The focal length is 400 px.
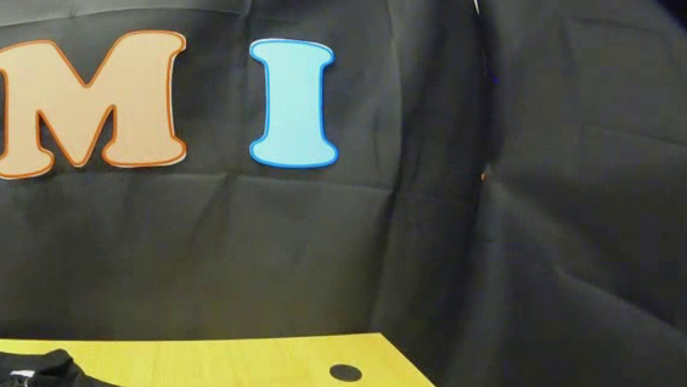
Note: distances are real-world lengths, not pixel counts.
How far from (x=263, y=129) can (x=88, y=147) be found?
1.053 feet

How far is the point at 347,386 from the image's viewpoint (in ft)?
1.807

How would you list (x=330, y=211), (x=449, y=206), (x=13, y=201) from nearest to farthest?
(x=13, y=201)
(x=330, y=211)
(x=449, y=206)

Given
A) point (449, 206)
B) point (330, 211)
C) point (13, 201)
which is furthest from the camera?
point (449, 206)

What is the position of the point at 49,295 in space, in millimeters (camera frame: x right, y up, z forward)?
(-544, -184, 582)

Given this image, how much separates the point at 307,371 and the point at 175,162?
1.552 ft

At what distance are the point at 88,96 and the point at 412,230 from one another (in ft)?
2.375

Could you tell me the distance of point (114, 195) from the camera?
0.642 m

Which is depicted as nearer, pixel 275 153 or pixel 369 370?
pixel 369 370

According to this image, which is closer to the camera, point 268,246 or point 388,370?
point 388,370

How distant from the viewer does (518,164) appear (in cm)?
96.8

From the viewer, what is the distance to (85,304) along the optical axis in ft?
2.005

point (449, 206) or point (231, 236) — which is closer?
point (231, 236)

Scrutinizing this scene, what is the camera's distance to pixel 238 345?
0.646 m

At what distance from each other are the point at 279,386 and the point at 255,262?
0.975 ft

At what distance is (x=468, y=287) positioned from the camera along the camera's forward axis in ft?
3.340

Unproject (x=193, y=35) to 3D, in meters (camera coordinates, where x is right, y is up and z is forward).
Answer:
(-0.241, 0.366, 0.699)

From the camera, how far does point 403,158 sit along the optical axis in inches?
35.29

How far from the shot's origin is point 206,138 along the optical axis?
0.711 m

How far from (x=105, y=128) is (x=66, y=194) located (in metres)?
0.155

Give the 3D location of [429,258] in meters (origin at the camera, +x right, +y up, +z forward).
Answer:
(0.208, -0.159, 0.942)

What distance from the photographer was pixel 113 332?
2.067ft

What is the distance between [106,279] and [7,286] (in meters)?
0.208
